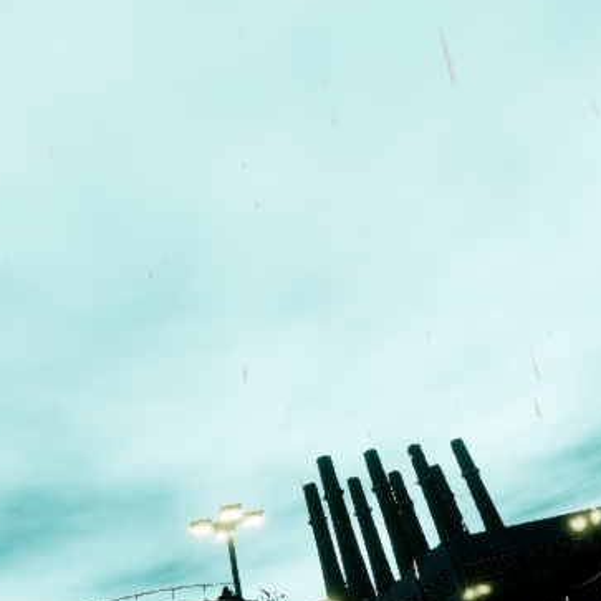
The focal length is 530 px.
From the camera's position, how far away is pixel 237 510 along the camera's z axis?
1689cm

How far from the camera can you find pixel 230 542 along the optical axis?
17202 mm

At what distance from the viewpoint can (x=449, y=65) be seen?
191 cm

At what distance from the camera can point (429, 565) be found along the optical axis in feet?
162

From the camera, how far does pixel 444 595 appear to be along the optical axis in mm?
46922

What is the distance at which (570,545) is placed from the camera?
162 ft
